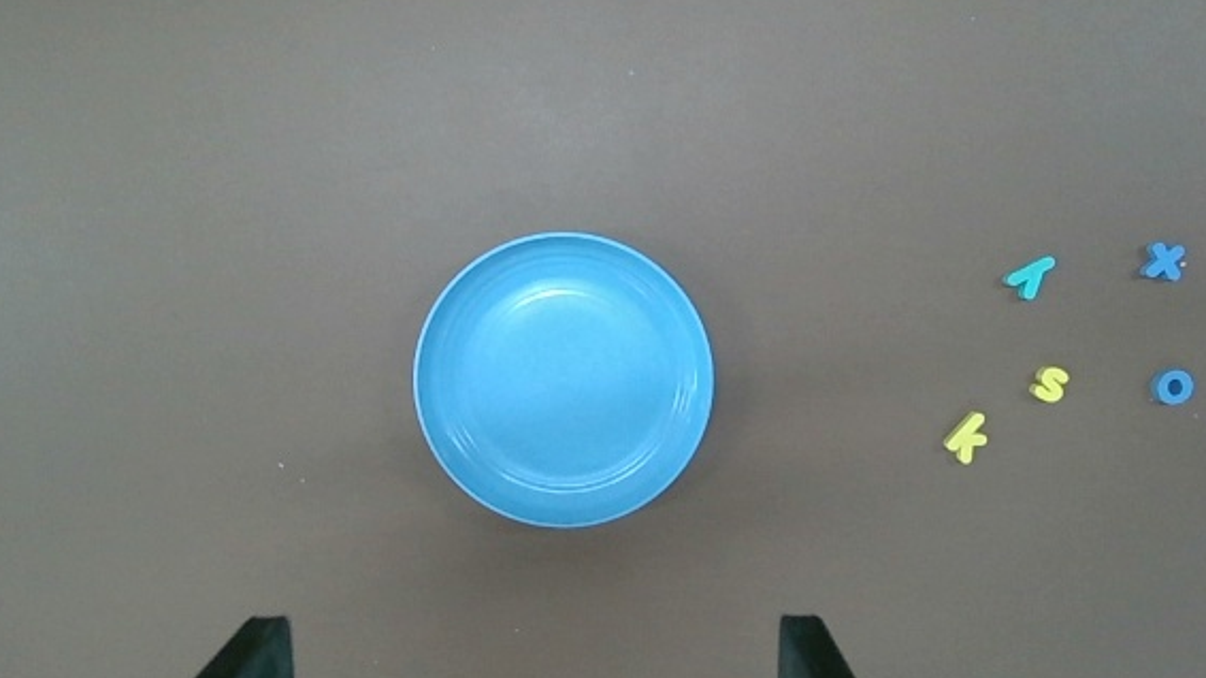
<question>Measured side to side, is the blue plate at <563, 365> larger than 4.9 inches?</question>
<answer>yes</answer>
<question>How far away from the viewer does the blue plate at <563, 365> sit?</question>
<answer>It's about 561 millimeters away.</answer>
